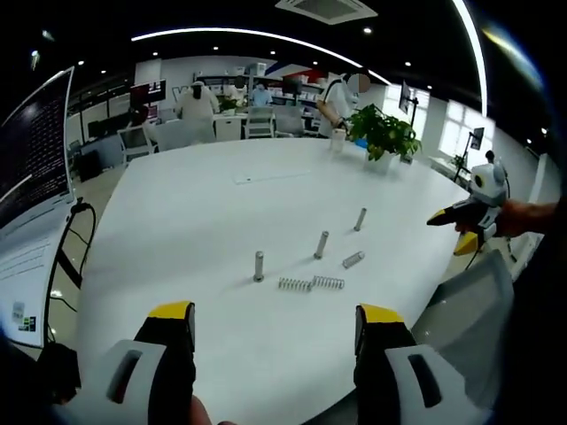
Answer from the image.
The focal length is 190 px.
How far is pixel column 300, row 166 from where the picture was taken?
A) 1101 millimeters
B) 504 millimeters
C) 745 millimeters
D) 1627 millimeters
C

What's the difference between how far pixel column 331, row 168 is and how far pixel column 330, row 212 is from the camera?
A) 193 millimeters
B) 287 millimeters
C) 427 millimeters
B

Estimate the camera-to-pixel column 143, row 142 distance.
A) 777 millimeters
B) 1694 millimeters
B

